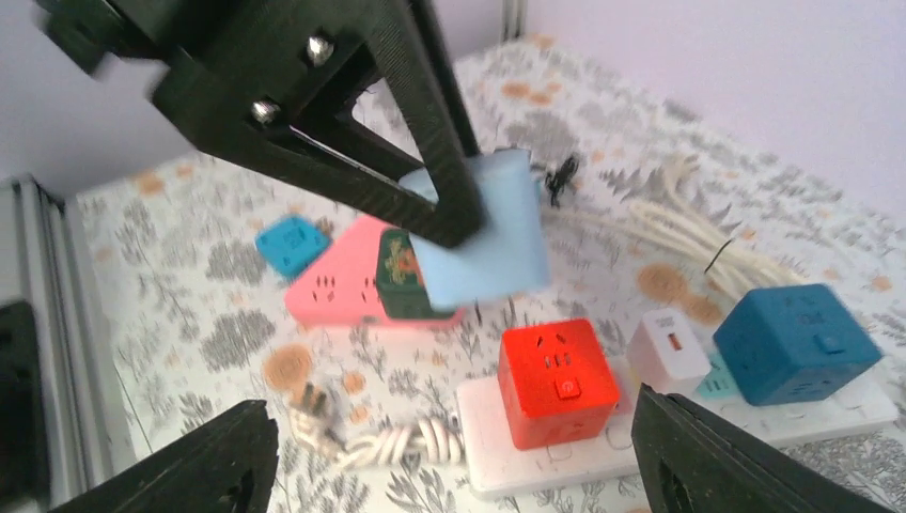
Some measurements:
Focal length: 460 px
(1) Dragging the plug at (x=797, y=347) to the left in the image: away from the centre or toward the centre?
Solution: toward the centre
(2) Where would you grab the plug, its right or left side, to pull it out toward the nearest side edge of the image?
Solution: right
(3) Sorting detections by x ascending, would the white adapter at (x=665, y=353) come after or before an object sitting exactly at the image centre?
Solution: after
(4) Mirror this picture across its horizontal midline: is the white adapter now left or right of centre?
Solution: right
